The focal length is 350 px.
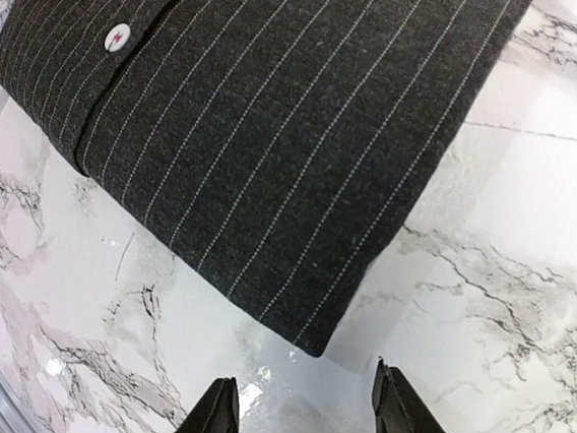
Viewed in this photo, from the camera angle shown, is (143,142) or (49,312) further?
(49,312)

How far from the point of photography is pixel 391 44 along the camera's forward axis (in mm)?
84

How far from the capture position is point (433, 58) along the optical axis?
8.0 centimetres

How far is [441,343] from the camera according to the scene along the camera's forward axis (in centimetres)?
10.1

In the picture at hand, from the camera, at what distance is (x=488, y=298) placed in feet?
0.32

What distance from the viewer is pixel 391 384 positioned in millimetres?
80

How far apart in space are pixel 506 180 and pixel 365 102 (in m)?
0.06

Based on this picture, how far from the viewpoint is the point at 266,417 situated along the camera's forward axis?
0.11 m

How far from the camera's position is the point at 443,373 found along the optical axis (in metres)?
0.10

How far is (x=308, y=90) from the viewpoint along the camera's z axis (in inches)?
3.51

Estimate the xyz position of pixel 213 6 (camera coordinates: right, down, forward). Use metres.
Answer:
(-0.024, -0.067, 0.097)

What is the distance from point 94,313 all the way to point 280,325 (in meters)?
0.10

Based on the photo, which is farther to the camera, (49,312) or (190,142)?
(49,312)

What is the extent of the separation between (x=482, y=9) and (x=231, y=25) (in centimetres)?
7.5

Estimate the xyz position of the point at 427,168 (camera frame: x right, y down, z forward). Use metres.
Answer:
(0.034, -0.012, 0.082)

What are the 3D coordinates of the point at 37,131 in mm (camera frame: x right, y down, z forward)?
(-136, -46, 152)

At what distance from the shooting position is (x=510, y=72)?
98 mm

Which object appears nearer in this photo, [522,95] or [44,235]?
[522,95]

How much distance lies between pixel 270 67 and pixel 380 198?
0.05m

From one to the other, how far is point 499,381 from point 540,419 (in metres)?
0.03

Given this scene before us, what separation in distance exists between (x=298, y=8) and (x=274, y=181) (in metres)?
0.05
